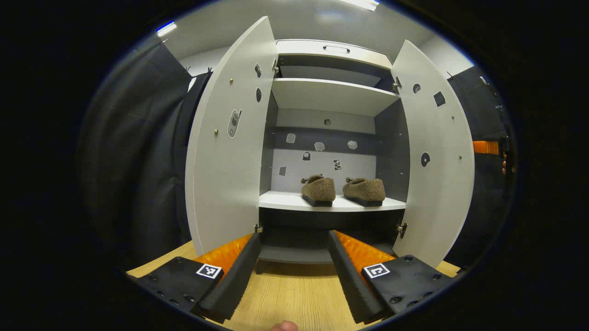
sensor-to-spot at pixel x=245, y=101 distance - 25.7 cm
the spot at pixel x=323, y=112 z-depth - 68.8 cm
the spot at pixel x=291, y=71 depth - 56.4 cm
